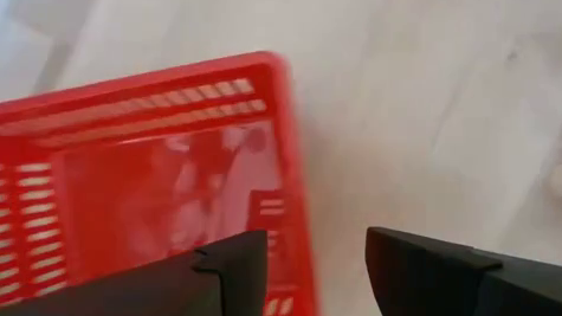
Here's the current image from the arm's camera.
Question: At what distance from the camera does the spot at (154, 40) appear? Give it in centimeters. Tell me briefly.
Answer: The spot at (154, 40) is at a depth of 20.5 centimeters.

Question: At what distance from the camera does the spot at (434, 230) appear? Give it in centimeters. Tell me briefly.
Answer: The spot at (434, 230) is at a depth of 18.7 centimeters.

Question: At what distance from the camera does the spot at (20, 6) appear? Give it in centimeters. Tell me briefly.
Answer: The spot at (20, 6) is at a depth of 21.5 centimeters.

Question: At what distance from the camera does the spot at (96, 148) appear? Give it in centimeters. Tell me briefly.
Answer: The spot at (96, 148) is at a depth of 20.6 centimeters.

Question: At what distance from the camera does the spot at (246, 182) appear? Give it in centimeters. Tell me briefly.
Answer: The spot at (246, 182) is at a depth of 19.5 centimeters.

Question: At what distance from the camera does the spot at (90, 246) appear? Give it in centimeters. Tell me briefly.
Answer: The spot at (90, 246) is at a depth of 20.4 centimeters.

